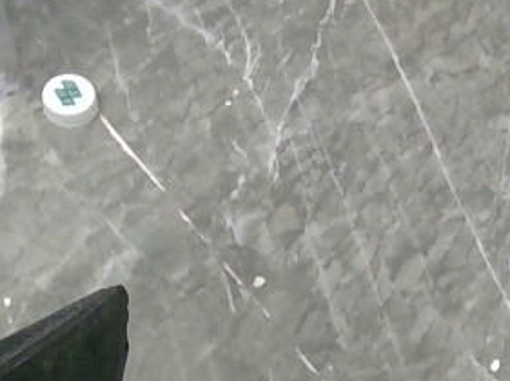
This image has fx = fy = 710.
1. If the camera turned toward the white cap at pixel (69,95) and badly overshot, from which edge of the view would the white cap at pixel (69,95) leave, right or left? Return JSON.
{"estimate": "right"}
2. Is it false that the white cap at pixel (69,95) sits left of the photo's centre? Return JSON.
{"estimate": "no"}
